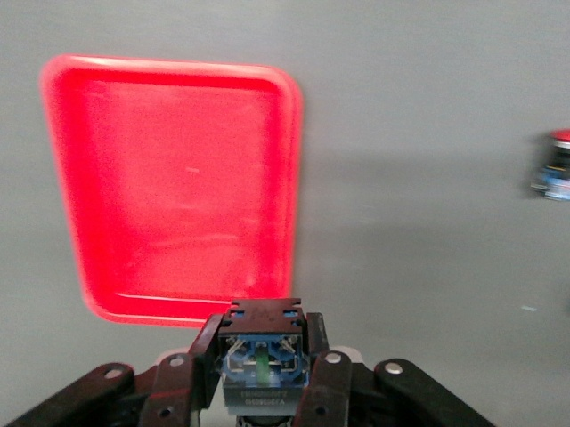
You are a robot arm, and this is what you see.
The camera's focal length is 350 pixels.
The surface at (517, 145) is 0.0 centimetres above the work surface.
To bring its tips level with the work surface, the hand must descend 27.4 centimetres.
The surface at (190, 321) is 2.5 centimetres above the work surface.
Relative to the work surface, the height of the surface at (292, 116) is 2.5 centimetres.
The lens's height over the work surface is 40.1 centimetres.
